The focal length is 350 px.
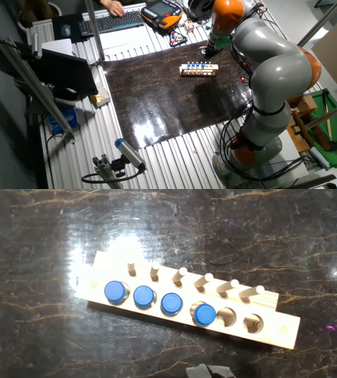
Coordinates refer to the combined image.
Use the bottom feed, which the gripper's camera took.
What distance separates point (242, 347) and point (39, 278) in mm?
275

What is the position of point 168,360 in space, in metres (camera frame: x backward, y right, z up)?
(-0.440, 0.000, -0.099)

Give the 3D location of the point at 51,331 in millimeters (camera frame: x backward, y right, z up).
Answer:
(-425, -146, -59)

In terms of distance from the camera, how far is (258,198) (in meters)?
0.471

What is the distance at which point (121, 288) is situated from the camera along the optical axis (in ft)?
1.218

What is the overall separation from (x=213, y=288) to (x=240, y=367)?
12.2cm

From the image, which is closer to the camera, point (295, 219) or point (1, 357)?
point (1, 357)

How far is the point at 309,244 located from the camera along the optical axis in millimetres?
475

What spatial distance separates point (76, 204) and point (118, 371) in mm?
220

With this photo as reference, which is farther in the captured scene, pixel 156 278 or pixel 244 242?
pixel 244 242

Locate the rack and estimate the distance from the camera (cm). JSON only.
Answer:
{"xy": [280, 333], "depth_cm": 39.3}

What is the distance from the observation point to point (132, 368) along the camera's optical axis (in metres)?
0.434

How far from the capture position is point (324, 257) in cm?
47.6

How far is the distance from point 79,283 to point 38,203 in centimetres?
11.4

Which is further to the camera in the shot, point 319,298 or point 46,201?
point 319,298

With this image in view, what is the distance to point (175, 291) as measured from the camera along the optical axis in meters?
0.395

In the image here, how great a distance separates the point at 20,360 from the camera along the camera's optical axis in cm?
41.8

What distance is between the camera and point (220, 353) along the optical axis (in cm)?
44.9
